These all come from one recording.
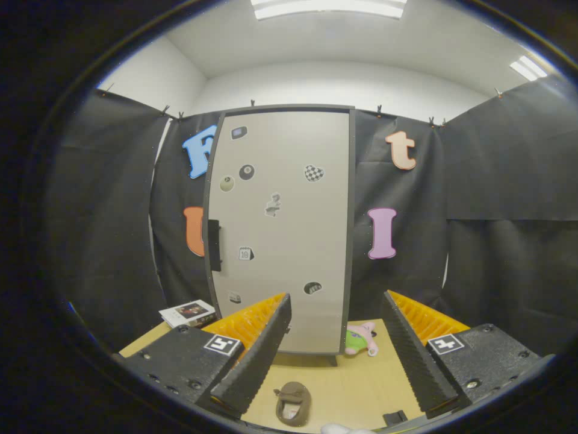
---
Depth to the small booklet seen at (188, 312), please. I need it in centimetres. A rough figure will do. Approximately 78 cm.
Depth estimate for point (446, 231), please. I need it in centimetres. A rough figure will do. Close to 99 cm.
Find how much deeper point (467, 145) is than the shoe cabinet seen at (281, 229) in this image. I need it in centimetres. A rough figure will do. 31 cm more distance.
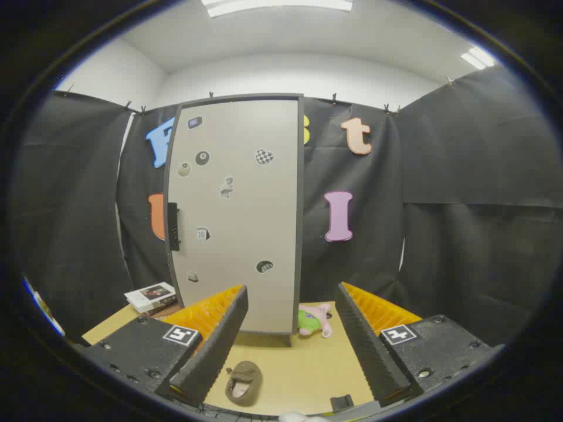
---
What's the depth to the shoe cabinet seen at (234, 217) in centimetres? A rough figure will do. About 48 cm from the camera.
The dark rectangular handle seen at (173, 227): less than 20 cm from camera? No.
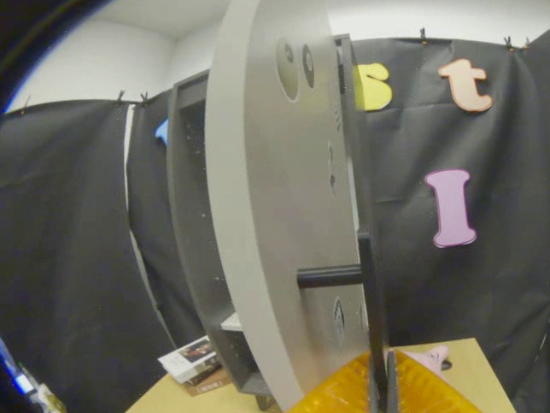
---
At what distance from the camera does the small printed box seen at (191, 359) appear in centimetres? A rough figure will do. 75 cm, roughly.
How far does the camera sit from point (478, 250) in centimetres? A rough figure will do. Around 75 cm.
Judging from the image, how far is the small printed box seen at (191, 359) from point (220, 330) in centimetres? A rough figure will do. About 33 cm apart.
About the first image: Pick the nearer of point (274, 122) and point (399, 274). That's point (274, 122).
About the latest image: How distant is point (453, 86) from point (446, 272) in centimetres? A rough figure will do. My estimate is 78 cm.
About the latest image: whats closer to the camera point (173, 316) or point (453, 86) Point (453, 86) is closest.
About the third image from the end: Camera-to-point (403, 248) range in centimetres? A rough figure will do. Roughly 102 cm from the viewpoint.
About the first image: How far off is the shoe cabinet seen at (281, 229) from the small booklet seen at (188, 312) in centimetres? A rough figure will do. Approximately 77 cm.
